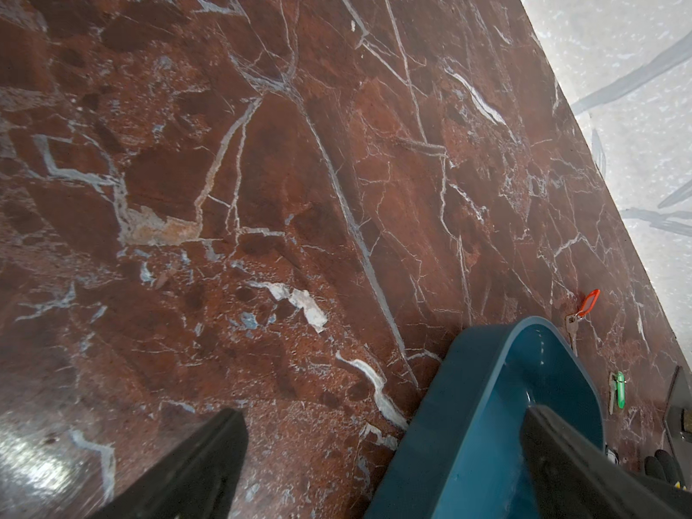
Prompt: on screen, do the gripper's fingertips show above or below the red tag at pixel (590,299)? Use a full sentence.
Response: In the image, the gripper's fingertips are below the red tag at pixel (590,299).

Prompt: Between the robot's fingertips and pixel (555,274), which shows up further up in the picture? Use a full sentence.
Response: Pixel (555,274) is further up in the picture.

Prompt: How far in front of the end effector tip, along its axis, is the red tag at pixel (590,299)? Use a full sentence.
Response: The approach depth from the fingertips to the red tag at pixel (590,299) is about 26.0cm.

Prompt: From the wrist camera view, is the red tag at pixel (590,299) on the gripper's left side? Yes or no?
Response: No

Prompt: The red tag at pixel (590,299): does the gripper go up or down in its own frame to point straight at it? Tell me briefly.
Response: The gripper should go down.

